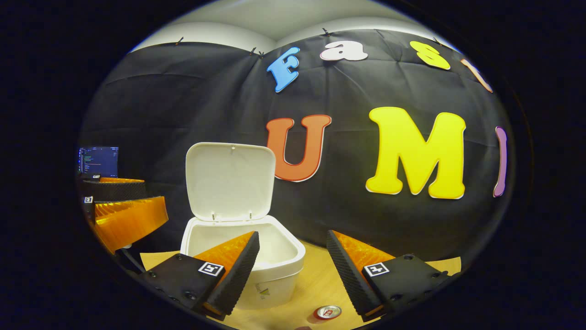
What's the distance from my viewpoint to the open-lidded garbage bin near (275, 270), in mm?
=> 175 mm
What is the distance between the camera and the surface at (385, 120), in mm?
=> 403 mm
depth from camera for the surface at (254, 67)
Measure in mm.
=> 874 mm
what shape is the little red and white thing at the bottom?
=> round
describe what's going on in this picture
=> a fisheye view shows a gripper's orange and black fingers in front of an open white bin on a wooden surface, with colorful letters on a black cloth behind it.
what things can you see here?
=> white bin, colorful letters, black cloth, gripper fingers, small round item, screen
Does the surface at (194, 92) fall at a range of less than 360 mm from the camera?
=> No
